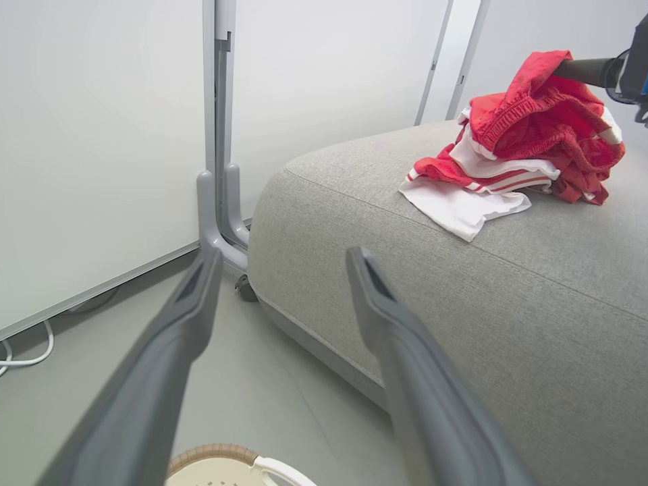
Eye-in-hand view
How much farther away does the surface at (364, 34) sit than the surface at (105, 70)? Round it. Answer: About 19 in
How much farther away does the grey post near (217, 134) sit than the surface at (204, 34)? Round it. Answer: About 5 in
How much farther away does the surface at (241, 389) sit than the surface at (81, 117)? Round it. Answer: About 4 in
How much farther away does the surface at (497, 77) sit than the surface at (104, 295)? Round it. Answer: About 24 in
